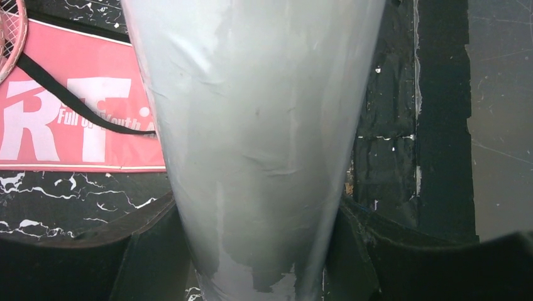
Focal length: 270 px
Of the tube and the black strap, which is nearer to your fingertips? the tube
